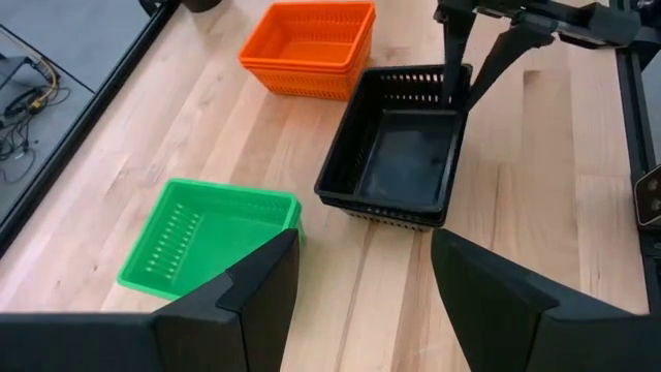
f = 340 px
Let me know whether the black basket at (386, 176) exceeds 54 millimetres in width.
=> yes
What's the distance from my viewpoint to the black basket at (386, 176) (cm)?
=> Roughly 37.0 centimetres from the viewpoint.
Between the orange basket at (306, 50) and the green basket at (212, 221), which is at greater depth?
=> The more distant is the orange basket.
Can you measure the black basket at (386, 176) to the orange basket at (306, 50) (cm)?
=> It's about 24.8 centimetres.
